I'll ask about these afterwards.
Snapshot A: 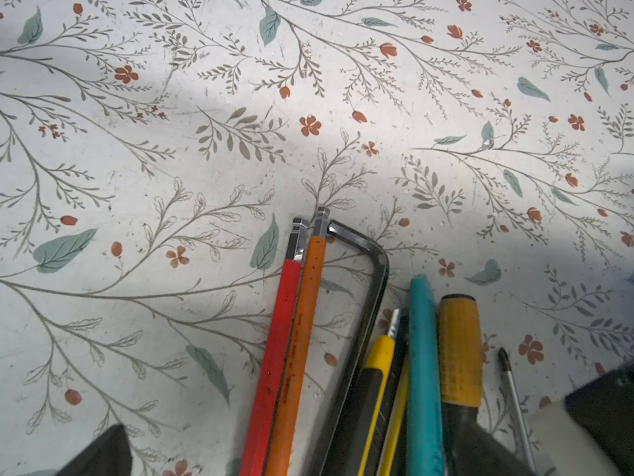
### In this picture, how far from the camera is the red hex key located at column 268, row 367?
The red hex key located at column 268, row 367 is at a depth of 17 cm.

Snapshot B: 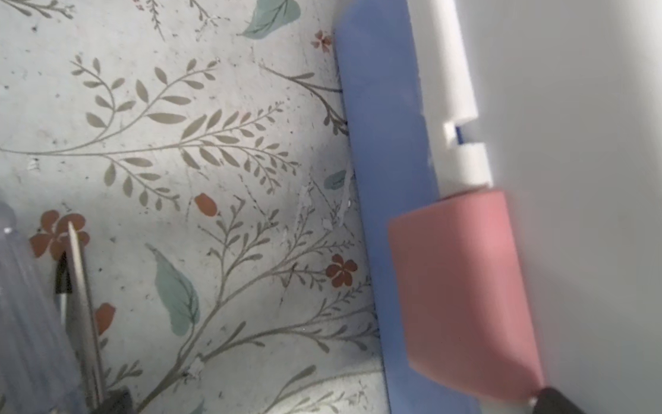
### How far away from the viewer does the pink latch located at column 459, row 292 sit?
The pink latch located at column 459, row 292 has a depth from the camera of 11 cm.

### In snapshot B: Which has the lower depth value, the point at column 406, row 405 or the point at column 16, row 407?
Looking at the point at column 406, row 405 and the point at column 16, row 407, what sits nearer the lens is the point at column 16, row 407.

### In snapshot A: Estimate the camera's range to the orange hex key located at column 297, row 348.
From where the picture was taken, the orange hex key located at column 297, row 348 is about 17 cm away.

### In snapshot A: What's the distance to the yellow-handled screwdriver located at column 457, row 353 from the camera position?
The range from the camera to the yellow-handled screwdriver located at column 457, row 353 is 19 cm.

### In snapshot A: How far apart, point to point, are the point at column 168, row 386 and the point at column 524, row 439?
The actual distance between the point at column 168, row 386 and the point at column 524, row 439 is close to 20 cm.

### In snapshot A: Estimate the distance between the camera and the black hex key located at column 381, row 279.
Measured from the camera, the black hex key located at column 381, row 279 is 20 cm away.

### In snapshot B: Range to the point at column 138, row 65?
The distance between the lens and the point at column 138, row 65 is 15 cm.

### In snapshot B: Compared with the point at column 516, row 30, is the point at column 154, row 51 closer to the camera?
No

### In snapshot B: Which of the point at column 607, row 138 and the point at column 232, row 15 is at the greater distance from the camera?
Comparing how far the point at column 607, row 138 and the point at column 232, row 15 are from the camera, the farther is the point at column 232, row 15.

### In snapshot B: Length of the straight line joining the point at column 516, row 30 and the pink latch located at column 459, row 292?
Measured point to point, the point at column 516, row 30 and the pink latch located at column 459, row 292 are 7 cm apart.

